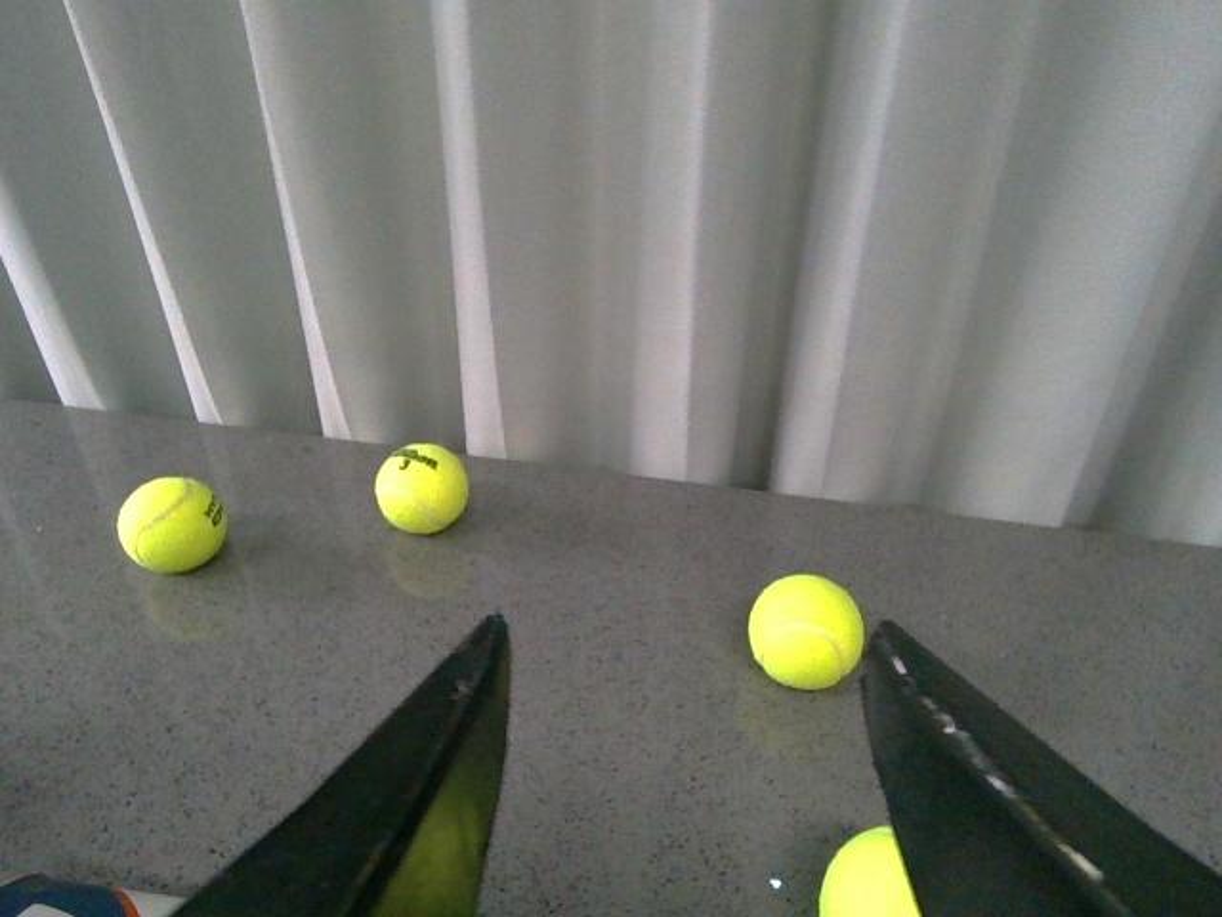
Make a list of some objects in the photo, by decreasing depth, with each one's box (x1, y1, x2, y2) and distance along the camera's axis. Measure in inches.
yellow tennis ball: [374, 443, 470, 535], 22.0 in
yellow tennis ball: [116, 478, 227, 573], 20.6 in
yellow tennis ball: [748, 575, 865, 690], 16.9 in

